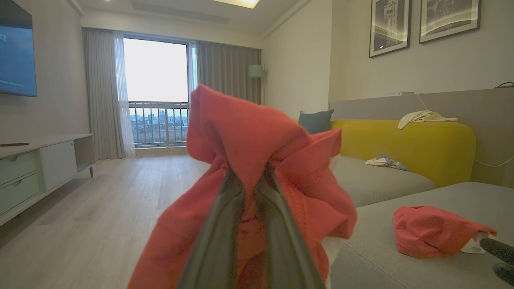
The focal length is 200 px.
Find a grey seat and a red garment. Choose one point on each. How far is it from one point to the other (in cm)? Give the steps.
Grey seat: pixel (370, 266), depth ≈ 45.7 cm
Red garment: pixel (434, 232), depth ≈ 41.9 cm
Gap across the image ≈ 15.7 cm
Depth gap = 45.7 - 41.9 = 3.8 cm
Total distance = √(gap across the image² + depth gap²) = √(15.7² + 3.8²) = 16.2 cm
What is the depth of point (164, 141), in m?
3.649
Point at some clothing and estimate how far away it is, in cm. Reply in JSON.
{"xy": [425, 115], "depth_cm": 133.6}
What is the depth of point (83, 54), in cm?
279.6
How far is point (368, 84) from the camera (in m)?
2.220
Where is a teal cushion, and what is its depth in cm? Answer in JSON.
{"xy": [315, 121], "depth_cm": 205.5}
